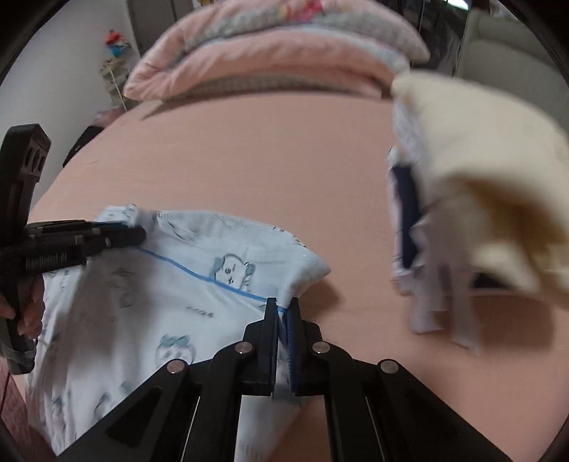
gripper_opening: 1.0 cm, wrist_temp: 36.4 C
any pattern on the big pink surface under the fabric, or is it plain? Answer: plain, no obvious pattern
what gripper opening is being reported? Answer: 1.0 cm
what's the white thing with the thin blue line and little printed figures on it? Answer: It's a piece of white printed fabric, partly bunched up.
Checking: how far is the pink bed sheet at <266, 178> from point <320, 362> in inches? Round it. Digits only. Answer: 7
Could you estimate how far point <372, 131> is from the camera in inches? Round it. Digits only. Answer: 9
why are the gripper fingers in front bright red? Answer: they're not red, they're black
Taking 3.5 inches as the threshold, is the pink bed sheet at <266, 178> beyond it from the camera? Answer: yes
